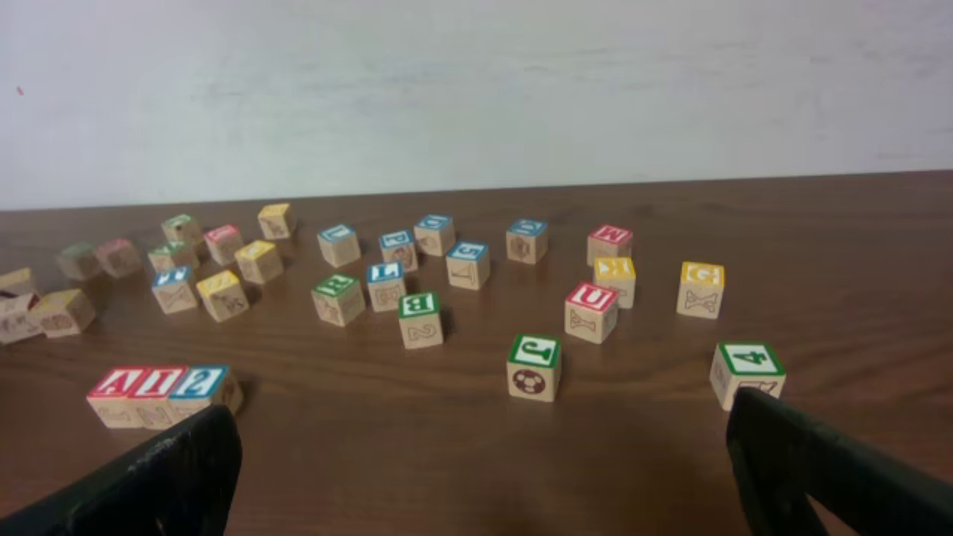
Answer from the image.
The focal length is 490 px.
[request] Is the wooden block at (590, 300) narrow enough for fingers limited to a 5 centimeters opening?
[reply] Yes.
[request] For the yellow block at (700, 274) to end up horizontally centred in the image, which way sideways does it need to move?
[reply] left
